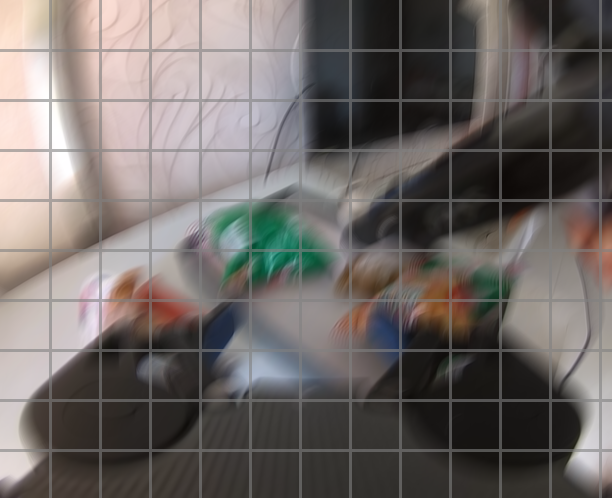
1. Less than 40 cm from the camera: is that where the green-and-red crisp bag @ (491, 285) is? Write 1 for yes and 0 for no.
1
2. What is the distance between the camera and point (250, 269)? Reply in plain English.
About 24.9 cm from the camera.
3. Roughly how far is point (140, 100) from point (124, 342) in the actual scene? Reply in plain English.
Around 49.9 cm, point to point.
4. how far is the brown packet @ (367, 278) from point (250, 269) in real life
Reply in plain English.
About 10.5 cm apart.
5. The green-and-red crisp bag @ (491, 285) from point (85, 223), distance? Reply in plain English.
They're about 56.7 cm apart.
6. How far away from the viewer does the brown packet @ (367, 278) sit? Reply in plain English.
25.4 cm from the camera.
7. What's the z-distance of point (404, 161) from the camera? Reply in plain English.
Point (404, 161) sits about 96.5 cm away.
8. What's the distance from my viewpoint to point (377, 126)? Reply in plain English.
I'd estimate 68.8 cm.
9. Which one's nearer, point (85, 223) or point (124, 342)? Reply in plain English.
Point (124, 342) sits closer.
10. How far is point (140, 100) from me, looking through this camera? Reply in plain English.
Estimated at 40.8 cm.
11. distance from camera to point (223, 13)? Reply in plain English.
Depth: 40.8 cm.
